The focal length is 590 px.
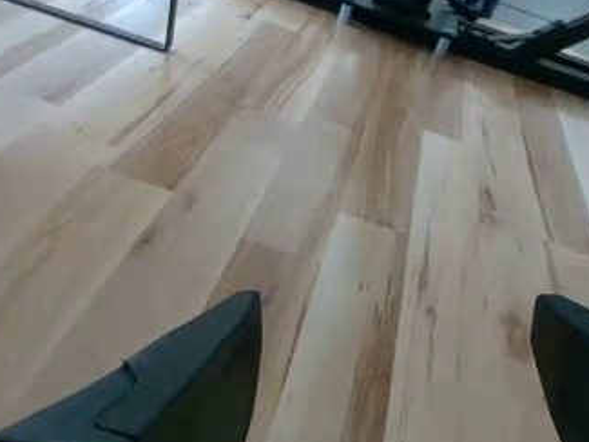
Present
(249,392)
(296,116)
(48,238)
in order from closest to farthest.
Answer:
(249,392) < (48,238) < (296,116)

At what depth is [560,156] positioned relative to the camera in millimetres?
476

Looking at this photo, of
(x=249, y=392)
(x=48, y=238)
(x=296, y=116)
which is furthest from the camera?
(x=296, y=116)

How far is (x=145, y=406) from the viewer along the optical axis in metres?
0.07

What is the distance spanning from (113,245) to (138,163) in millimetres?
68

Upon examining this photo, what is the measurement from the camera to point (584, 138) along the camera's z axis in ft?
1.71

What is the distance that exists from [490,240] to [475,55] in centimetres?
32.7

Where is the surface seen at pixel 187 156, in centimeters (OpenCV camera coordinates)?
(-6.2, -3.8, 35.4)

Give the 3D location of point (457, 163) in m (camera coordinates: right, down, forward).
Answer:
(0.120, -0.042, 0.422)

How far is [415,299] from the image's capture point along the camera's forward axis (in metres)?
0.30

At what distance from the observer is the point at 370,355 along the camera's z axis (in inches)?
10.31

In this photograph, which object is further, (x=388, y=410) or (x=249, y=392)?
(x=388, y=410)

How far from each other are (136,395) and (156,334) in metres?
0.18

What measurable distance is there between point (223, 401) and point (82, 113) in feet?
1.04

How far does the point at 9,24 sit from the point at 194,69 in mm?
129

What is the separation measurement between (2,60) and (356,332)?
290mm

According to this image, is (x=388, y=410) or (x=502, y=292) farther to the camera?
(x=502, y=292)

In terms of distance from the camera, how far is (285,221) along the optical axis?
1.066ft

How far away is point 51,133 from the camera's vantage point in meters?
0.34

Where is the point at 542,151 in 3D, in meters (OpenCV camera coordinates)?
(0.208, -0.059, 0.473)

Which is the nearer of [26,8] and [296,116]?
[296,116]

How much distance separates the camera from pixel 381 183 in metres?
0.38

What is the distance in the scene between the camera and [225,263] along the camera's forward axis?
0.949 feet
